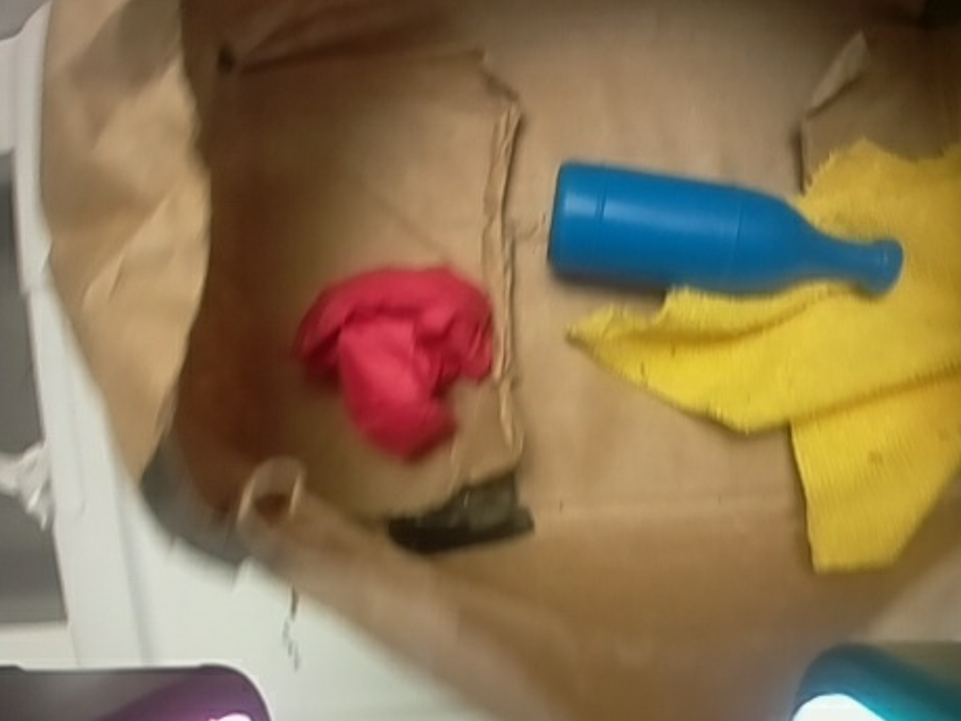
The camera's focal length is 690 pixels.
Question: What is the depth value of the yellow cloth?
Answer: About 231mm

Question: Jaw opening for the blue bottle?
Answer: About 33mm

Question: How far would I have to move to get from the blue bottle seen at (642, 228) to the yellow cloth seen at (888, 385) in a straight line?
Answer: About 101mm

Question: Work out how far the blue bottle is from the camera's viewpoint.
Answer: About 218mm

